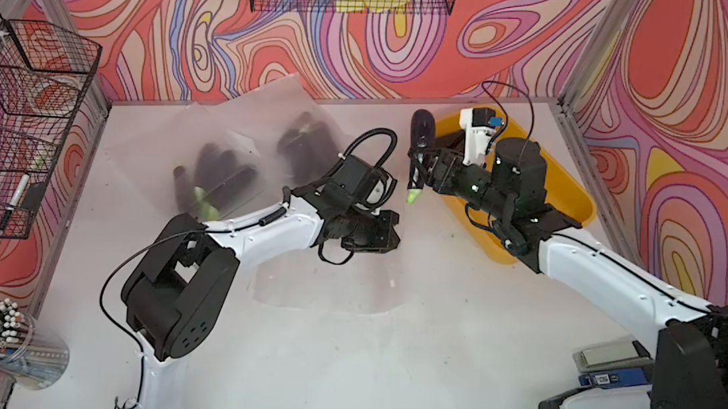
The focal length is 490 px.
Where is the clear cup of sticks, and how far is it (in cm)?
(0, 332), 69.3 cm
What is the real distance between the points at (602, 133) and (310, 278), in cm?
75.8
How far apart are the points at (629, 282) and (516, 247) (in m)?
0.14
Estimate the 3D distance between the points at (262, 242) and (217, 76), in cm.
73.0
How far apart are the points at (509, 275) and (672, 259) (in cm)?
29.6
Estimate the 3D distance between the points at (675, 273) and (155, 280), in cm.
92.9
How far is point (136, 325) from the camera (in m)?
0.54
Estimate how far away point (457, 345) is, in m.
0.86
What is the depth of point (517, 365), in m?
0.84
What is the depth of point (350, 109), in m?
1.23
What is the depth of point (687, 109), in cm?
86.5
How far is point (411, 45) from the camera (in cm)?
114.4
